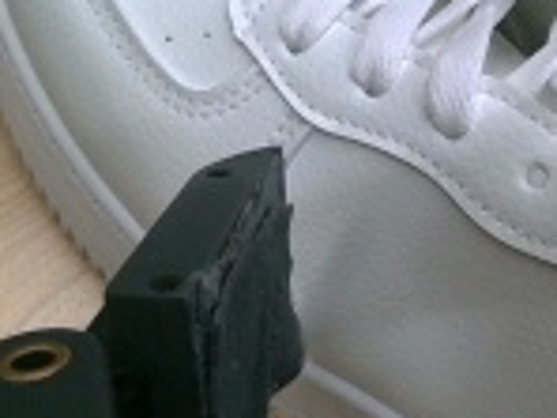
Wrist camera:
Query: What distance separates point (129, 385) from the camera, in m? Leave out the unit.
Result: 0.08
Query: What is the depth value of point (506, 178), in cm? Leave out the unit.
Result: 13
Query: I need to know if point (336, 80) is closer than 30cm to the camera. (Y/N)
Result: Y.
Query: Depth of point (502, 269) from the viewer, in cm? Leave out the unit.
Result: 13
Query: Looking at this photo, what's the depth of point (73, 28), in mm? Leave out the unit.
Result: 163
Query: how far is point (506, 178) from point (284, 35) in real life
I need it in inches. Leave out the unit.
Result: 2
